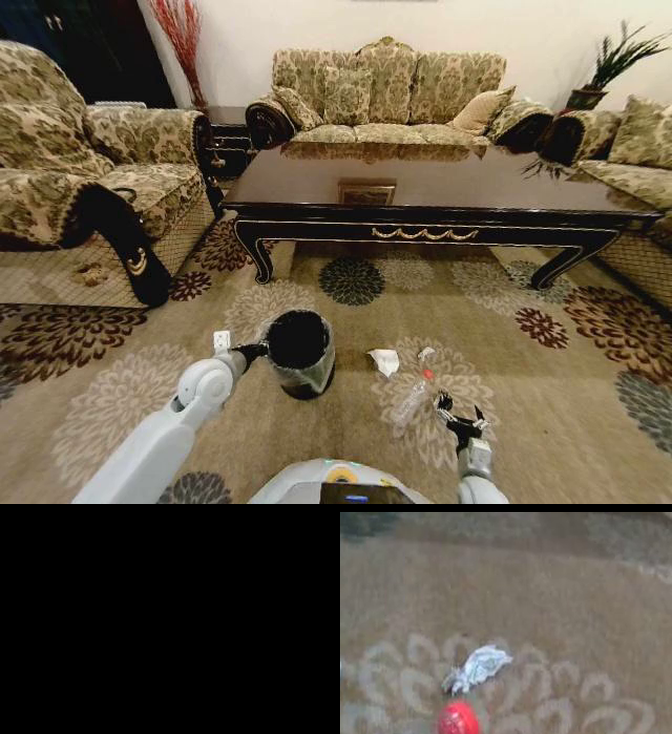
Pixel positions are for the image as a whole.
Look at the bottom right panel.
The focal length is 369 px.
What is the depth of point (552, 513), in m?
0.879
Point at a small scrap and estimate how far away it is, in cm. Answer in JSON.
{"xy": [476, 667], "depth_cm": 38.2}
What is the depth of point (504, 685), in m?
0.392
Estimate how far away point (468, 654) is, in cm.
42.0
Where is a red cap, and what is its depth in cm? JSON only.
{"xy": [457, 725], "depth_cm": 27.9}
